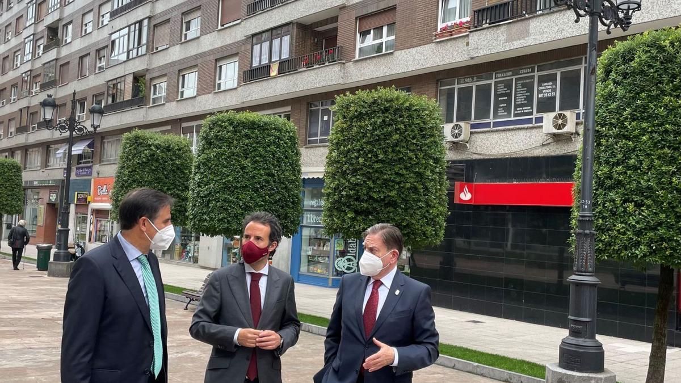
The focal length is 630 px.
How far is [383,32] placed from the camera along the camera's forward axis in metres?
19.4

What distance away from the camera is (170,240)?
3691mm

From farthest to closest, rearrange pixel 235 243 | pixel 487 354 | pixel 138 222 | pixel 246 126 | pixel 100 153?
pixel 100 153
pixel 235 243
pixel 246 126
pixel 487 354
pixel 138 222

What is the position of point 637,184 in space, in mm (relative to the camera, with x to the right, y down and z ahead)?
(3727, -86, 7973)

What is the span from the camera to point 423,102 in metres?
12.8

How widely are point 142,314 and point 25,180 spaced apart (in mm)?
44203

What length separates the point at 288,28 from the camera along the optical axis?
74.0 feet

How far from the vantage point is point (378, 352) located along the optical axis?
372 cm

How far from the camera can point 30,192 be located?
141 ft

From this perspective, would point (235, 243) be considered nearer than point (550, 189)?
No

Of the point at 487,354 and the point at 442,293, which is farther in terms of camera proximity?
the point at 442,293

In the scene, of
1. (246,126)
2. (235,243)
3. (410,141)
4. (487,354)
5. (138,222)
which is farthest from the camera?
(235,243)

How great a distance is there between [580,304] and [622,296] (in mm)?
5866

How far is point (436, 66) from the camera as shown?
1709 centimetres

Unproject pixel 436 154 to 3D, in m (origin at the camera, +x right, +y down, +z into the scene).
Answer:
(1.92, -0.75, 12.71)

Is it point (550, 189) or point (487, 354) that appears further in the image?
point (550, 189)

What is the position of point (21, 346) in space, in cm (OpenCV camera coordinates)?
(-481, 235, 957)

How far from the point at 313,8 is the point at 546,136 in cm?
1022

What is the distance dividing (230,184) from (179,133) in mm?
13309

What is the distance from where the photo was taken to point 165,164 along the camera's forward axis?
21.7 meters

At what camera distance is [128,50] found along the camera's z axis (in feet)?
108

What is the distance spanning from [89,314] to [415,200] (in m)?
9.53

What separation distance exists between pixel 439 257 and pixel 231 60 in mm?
13248
